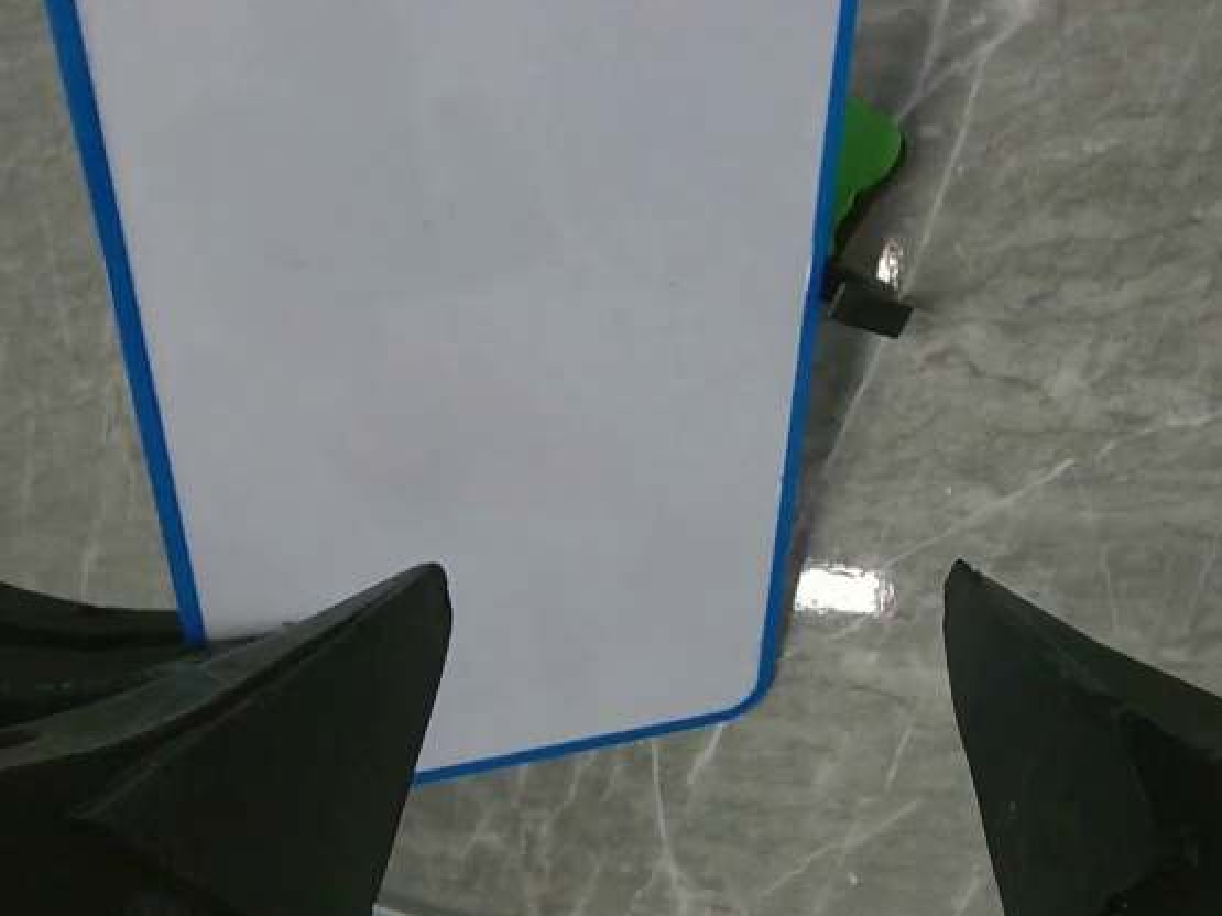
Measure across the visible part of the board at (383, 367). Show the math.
True size ≈ 20.7 cm
Edge pixels: (126, 367), (806, 367)
Size in pixels = 806 - 126 = 680 px
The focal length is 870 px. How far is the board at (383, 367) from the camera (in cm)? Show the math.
Depth = focal length · true size / size in pixels = 870 · 20.7 / 680 = 26.5 cm
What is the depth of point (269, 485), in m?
0.256
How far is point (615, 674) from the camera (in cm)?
34.3
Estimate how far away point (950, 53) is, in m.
0.317
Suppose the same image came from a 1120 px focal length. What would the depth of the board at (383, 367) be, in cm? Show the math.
Depth = focal length · true size / size in pixels = 1120 · 20.7 / 680 = 34.1 cm
